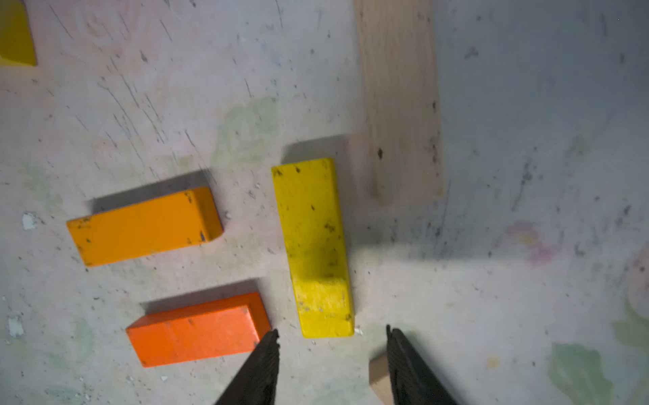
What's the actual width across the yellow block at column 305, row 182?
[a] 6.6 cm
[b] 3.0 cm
[b] 3.0 cm

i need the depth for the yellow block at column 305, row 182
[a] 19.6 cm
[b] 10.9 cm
[b] 10.9 cm

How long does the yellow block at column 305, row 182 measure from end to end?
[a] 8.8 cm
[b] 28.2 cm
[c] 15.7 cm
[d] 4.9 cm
[a] 8.8 cm

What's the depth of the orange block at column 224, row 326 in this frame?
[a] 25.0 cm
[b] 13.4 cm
[b] 13.4 cm

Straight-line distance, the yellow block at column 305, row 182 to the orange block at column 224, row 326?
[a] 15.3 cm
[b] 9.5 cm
[b] 9.5 cm

